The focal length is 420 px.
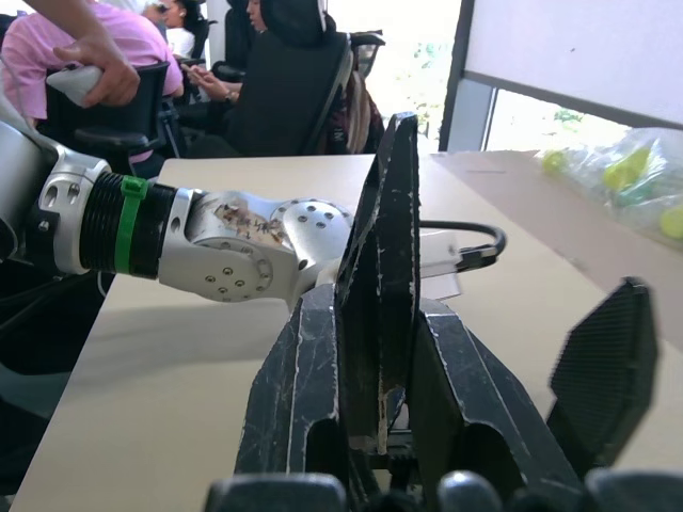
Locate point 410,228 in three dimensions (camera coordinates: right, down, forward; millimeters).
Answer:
(12, -4, 75)

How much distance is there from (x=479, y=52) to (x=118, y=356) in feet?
4.231

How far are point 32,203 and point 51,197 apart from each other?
12 millimetres

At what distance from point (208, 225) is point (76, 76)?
0.487 meters

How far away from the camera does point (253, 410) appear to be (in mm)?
61

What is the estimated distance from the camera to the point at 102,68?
1.865 ft

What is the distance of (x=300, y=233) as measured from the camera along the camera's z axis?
24.6cm

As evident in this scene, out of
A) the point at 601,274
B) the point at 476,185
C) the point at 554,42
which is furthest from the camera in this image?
the point at 554,42

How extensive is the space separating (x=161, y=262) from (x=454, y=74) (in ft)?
4.251

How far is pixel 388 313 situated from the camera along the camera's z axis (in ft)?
0.256

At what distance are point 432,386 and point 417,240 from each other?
2.5cm

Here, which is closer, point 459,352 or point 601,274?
point 459,352

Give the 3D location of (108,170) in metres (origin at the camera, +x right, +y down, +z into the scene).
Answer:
(-0.134, -0.047, 0.234)

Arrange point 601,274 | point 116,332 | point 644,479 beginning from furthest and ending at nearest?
point 601,274 → point 116,332 → point 644,479

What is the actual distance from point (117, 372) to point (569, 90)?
98.1 centimetres

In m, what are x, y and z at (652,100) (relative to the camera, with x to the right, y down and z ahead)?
(0.522, -0.258, 0.703)

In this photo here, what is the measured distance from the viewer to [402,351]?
0.265 ft

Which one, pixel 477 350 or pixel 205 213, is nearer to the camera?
pixel 477 350

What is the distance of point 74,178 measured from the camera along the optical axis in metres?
0.214

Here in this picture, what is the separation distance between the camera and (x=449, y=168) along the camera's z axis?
0.625 m

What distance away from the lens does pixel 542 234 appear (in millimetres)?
443

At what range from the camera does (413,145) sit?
7.6 centimetres

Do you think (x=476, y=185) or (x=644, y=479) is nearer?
(x=644, y=479)
